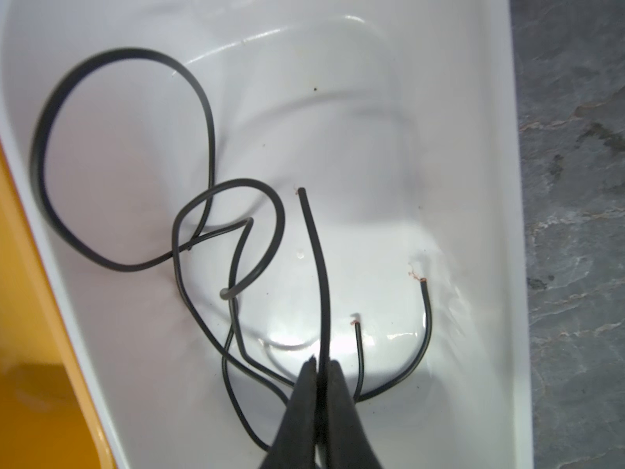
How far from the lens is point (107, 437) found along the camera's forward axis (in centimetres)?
11.6

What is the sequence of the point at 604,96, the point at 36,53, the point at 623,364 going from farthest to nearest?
the point at 623,364 → the point at 604,96 → the point at 36,53

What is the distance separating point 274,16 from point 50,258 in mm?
131

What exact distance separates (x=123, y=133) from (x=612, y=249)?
0.249 m

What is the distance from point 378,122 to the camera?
0.130 m

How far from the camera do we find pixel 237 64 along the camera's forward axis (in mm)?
132

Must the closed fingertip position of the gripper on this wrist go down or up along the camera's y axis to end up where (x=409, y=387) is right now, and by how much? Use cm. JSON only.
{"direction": "down", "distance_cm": 3.8}

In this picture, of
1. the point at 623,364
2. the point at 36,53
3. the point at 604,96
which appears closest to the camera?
the point at 36,53

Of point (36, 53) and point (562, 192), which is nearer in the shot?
point (36, 53)

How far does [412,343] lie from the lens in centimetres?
15.3

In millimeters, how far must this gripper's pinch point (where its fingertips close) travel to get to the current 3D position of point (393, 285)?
71

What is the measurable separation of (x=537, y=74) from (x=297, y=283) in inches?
6.13

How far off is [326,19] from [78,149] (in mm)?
120

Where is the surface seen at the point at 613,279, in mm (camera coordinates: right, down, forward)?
(158, 22, 133)

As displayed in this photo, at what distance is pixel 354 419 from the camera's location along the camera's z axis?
0.228 ft

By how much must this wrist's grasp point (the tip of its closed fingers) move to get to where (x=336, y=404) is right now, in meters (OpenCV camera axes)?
(0.005, -0.004, -0.023)

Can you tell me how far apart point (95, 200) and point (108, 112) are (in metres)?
0.037

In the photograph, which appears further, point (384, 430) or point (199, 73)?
point (384, 430)

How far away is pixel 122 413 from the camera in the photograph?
118mm

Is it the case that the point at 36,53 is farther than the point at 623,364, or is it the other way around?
the point at 623,364

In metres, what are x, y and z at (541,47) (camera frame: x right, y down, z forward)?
(0.107, -0.082, 0.116)

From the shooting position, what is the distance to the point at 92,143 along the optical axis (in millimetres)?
114

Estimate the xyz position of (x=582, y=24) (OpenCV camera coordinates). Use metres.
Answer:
(0.123, -0.089, 0.112)

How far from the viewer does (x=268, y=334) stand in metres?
0.166

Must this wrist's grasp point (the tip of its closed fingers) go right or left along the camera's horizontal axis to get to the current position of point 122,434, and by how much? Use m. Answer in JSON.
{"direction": "left", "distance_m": 0.083}

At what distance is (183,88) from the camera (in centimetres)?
13.7
